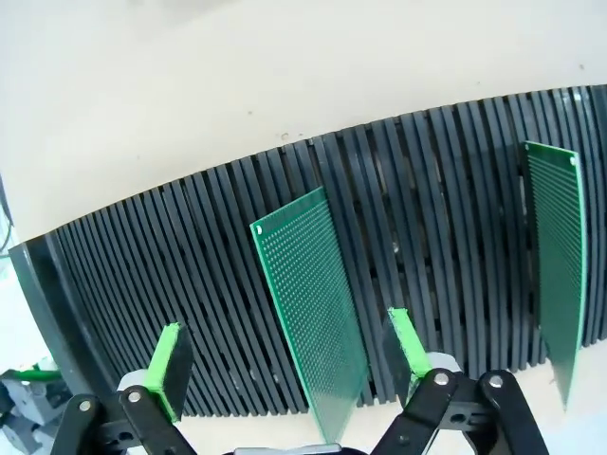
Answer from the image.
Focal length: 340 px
point 75,353 camera range (centimetres)	23
lens-to-point 536,383 distance (centimetres)	21
point 87,73 distance to camera (centimetres)	21
point 235,25 to point 211,240 straight line (centimetres)	14
depth reading for point 235,25 (centimetres)	19
depth reading for point 589,318 (centimetres)	17
depth of point 376,289 (centimetres)	20
direct distance point 87,73–point 589,318 (centimetres)	41
